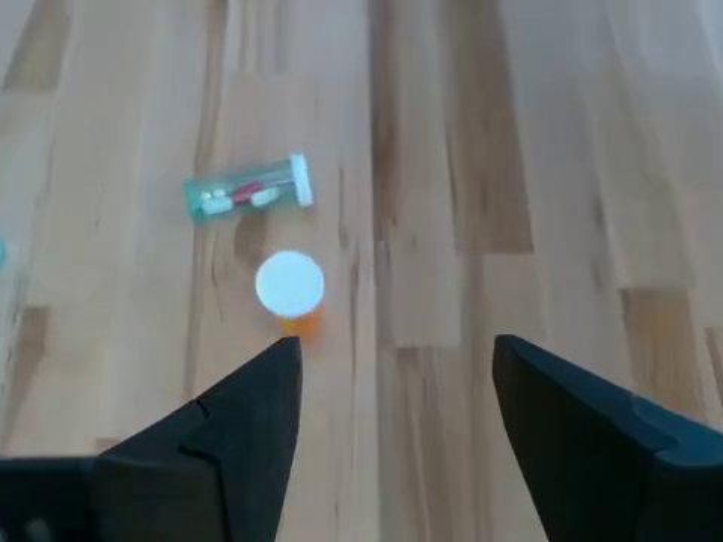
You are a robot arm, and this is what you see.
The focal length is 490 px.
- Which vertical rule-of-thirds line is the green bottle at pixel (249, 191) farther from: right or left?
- Right
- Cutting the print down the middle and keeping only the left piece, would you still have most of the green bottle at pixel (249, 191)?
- Yes
